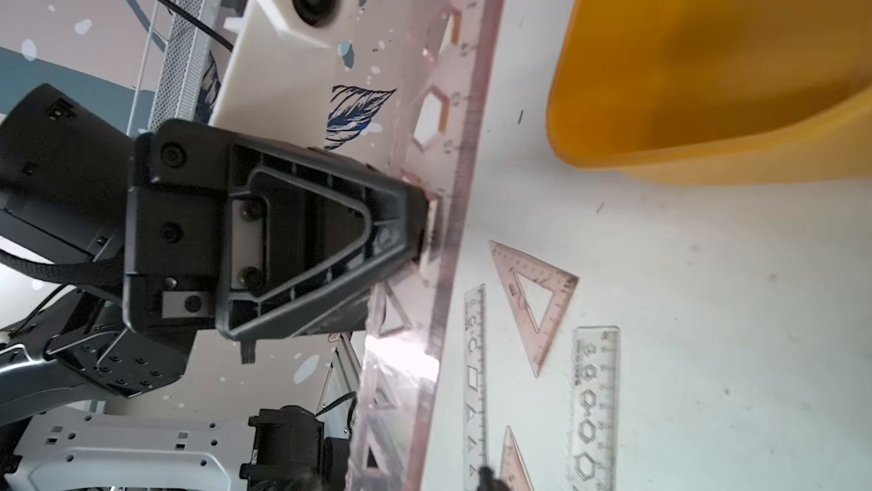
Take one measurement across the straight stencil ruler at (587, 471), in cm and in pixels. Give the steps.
Real size ≈ 2.6 cm
Opposite edges: (568, 471), (614, 473)
Size in pixels = √((614 - 568)² + (473 - 471)²) = 46 px
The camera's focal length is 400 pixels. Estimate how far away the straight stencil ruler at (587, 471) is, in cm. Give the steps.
Depth = focal length × real size / size in pixels = 400 × 2.6 / 46 = 22.6 cm
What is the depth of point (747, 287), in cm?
17.7
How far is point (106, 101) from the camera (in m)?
0.54
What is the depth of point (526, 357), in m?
0.29
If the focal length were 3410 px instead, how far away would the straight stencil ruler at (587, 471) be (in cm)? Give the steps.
Depth = focal length × real size / size in pixels = 3410 × 2.6 / 46 = 192.7 cm
